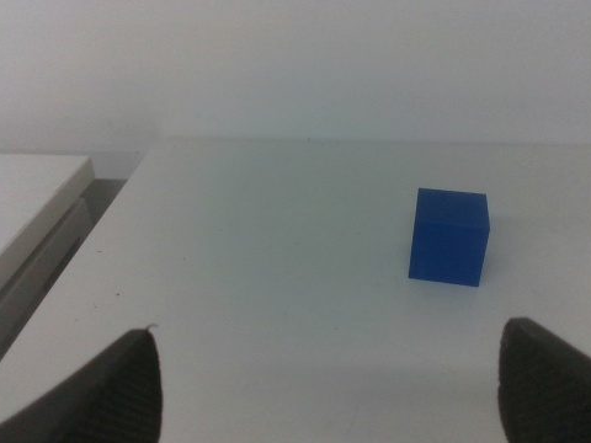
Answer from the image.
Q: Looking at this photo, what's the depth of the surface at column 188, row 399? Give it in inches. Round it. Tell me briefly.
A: Roughly 13 inches from the viewpoint.
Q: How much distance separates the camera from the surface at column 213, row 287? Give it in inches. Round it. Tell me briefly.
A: I'd estimate 16 inches.
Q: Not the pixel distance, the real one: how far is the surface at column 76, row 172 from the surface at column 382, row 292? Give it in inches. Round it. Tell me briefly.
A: 14 inches or so.
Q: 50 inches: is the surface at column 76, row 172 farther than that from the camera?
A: no
